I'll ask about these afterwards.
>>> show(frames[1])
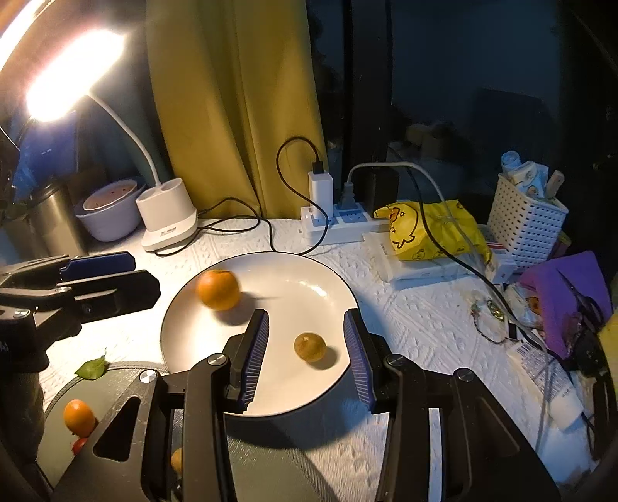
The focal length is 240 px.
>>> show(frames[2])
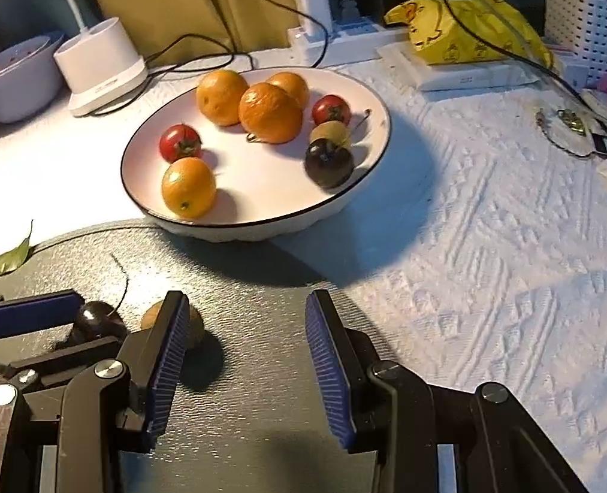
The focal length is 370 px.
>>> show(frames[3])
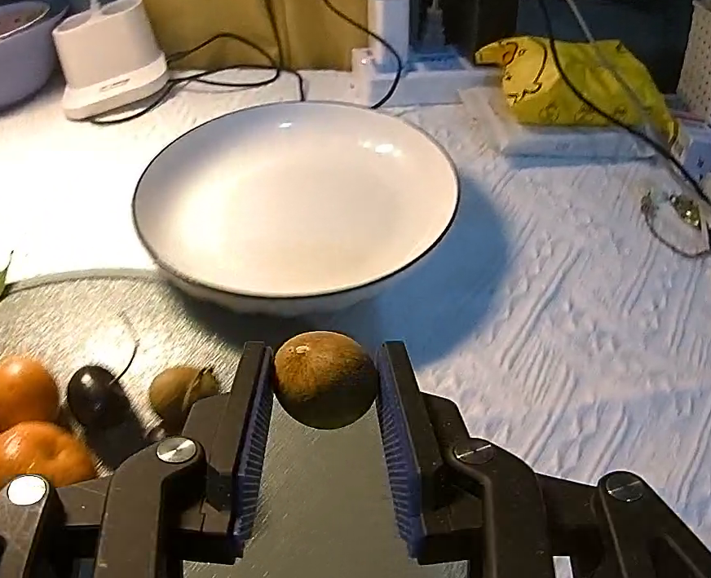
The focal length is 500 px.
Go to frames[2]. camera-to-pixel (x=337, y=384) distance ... 8.6 centimetres
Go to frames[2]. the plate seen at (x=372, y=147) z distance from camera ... 20.9 centimetres
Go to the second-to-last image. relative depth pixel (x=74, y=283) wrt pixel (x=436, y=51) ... -7.2 centimetres
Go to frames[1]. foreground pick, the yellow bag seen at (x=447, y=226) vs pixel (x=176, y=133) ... The yellow bag seen at (x=447, y=226)
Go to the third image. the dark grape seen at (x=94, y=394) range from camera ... 17.5 centimetres
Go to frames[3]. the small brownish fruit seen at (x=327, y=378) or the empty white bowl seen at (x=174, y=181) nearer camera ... The small brownish fruit
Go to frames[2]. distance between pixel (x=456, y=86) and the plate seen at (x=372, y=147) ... 13.5 centimetres
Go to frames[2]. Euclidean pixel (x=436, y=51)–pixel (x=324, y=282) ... 21.9 centimetres
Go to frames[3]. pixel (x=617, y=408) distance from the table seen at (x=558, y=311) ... 6.0 centimetres
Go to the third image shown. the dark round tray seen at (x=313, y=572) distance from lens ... 15.5 centimetres
